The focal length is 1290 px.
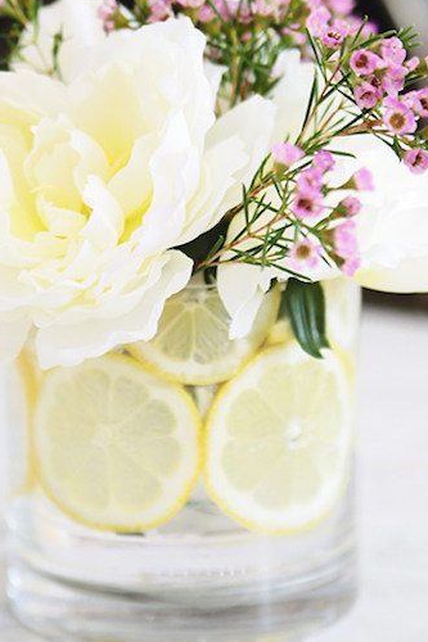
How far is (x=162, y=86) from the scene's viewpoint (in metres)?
0.50

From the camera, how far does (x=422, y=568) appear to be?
69 centimetres

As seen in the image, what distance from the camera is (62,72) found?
571 millimetres

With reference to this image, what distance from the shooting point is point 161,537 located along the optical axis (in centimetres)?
55

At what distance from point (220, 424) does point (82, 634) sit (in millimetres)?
116

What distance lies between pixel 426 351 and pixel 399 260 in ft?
2.22

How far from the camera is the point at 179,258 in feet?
1.64

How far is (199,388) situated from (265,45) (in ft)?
0.51

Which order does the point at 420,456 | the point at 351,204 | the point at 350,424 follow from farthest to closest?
the point at 420,456
the point at 350,424
the point at 351,204

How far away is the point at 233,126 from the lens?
518 mm

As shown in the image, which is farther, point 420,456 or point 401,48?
point 420,456

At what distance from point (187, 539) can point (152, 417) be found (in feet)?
0.18

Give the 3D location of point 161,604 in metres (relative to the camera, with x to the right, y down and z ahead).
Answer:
(-0.02, 0.12, 0.56)

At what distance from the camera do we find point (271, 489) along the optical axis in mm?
558

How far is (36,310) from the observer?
501mm

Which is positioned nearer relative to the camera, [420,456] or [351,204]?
[351,204]

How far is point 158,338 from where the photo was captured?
0.54 metres

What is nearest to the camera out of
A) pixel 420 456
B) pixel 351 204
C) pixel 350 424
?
pixel 351 204

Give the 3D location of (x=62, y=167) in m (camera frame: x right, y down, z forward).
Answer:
(-0.06, -0.06, 0.51)

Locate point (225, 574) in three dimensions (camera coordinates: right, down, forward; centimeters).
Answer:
(0, 11, 55)

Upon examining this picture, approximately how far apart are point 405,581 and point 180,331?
0.21 meters

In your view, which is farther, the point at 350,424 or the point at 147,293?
the point at 350,424

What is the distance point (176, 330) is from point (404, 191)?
12 cm
